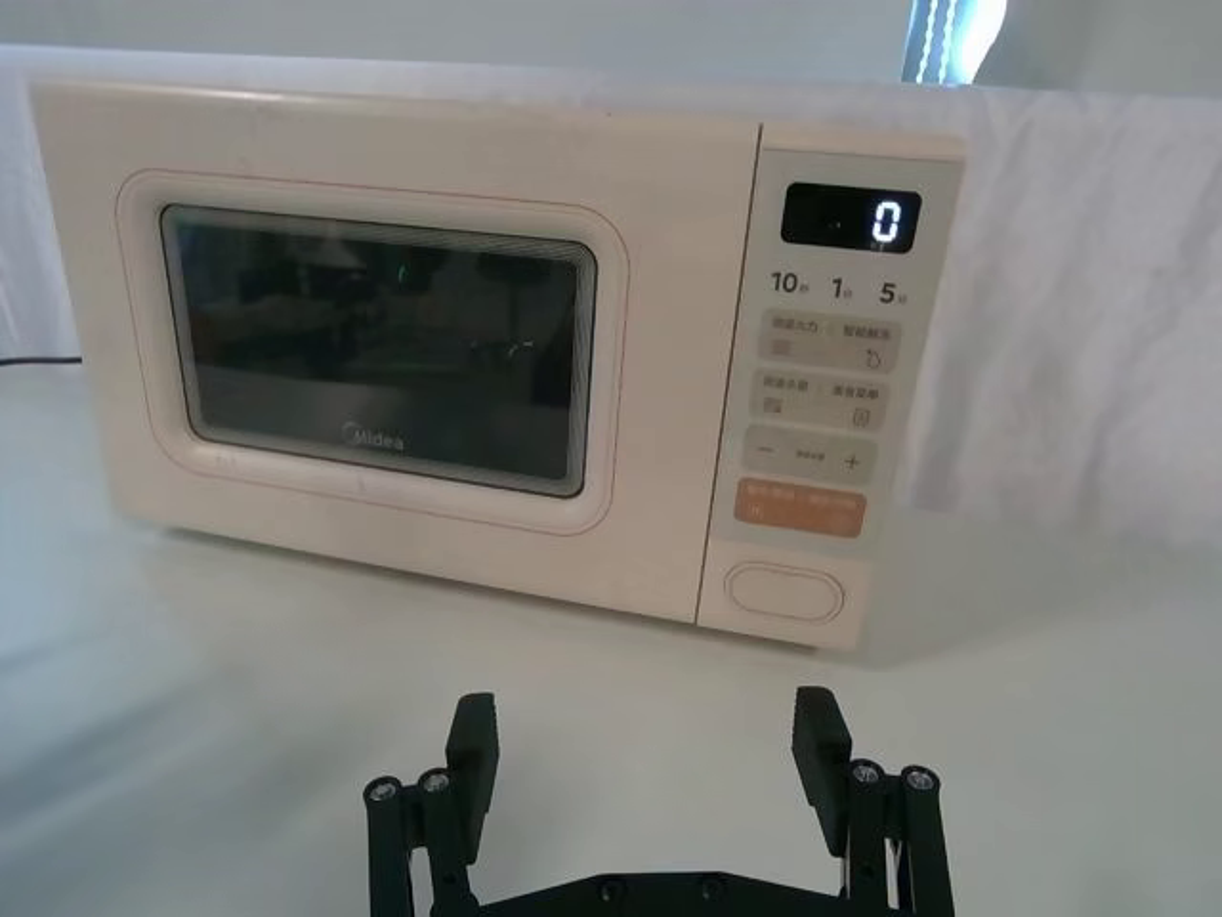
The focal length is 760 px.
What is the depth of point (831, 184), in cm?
29.9
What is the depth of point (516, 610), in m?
0.41
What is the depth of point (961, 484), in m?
0.65
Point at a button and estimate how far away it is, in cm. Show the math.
Position in the image: (760, 587)
Edge pixels: (726, 582), (842, 601)
Apparent size = √((842 − 726)² + (601 − 582)²) = 118 px
Physical size ≈ 5.7 cm
Distance = focal length × physical size / apparent size = 760 × 5.7 / 118 = 36.7 cm
